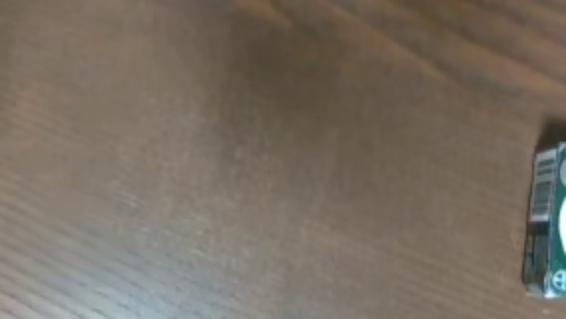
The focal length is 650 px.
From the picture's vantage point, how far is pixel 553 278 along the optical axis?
0.937 ft

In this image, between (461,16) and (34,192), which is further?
(461,16)

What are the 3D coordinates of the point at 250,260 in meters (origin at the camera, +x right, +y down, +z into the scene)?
(-0.016, 0.046, 0.299)

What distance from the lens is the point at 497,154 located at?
0.314 metres

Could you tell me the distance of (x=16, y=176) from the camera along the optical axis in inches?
11.58

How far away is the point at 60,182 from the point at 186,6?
0.103 metres

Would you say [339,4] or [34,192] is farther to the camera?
[339,4]

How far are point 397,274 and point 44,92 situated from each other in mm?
185

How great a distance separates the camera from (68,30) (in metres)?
0.304

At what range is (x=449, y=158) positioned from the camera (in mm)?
312

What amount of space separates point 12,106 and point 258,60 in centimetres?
12.0

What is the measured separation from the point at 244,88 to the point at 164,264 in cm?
9.0

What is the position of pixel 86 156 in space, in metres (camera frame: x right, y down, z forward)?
(-0.093, -0.002, 0.298)

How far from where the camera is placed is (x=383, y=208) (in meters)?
0.307

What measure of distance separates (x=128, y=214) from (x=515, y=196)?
0.173 m

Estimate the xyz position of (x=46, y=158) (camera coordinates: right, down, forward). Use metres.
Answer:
(-0.113, -0.001, 0.296)

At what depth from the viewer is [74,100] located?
300 millimetres

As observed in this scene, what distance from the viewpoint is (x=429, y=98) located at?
12.36 inches

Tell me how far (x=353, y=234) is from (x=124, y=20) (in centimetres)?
14.7

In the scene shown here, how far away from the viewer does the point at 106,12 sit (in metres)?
0.306
